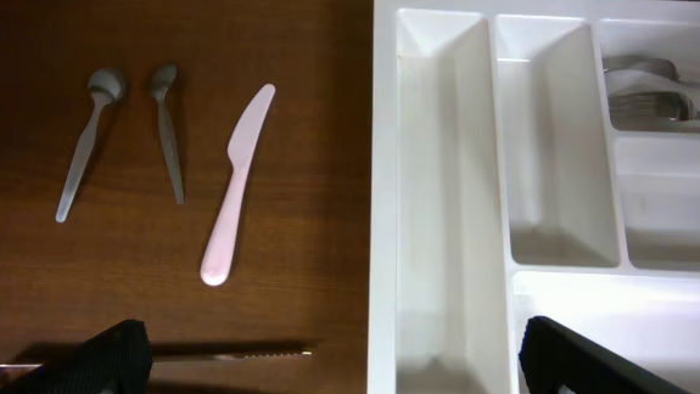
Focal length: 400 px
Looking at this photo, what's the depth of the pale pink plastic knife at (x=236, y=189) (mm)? Around 314 mm.
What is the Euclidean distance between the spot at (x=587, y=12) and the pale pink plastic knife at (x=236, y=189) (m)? Around 0.313 m.
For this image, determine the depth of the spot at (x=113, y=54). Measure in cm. Around 34.2 cm.
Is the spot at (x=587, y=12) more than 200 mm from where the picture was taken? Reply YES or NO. YES.
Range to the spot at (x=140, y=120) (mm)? Around 327 mm.
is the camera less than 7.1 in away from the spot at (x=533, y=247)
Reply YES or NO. NO.
